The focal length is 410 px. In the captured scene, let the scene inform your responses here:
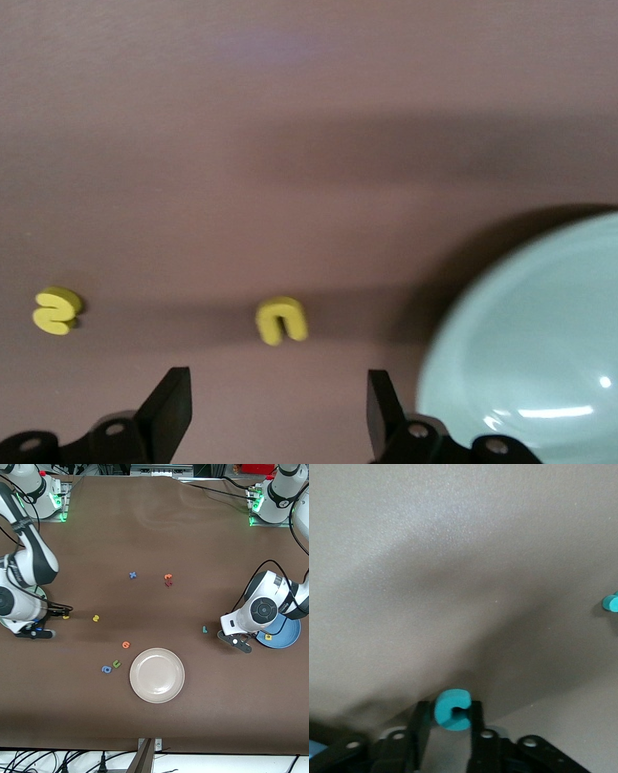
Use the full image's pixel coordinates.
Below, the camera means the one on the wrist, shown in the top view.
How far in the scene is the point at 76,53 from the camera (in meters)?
0.174

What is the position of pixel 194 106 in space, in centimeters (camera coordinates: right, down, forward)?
(-5.1, -5.6, 18.2)

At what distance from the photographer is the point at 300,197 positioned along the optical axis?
197 millimetres

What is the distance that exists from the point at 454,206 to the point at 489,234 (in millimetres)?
24

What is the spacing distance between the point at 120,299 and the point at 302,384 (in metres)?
0.113

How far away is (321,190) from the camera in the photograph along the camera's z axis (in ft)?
0.642

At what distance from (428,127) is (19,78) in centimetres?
18.3

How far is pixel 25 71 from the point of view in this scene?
6.97 inches

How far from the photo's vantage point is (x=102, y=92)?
0.180 metres

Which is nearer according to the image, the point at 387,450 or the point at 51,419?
the point at 387,450

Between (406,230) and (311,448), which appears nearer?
(406,230)

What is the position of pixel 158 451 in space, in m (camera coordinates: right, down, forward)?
(-0.045, 0.066, 0.120)

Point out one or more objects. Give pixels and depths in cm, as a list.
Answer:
- green plate (537,353): 22.5 cm

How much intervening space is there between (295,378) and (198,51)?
17.9 cm

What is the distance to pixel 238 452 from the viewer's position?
0.843ft

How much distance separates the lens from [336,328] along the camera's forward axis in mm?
223

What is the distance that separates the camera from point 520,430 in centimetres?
24.4

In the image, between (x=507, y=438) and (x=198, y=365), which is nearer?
(x=507, y=438)
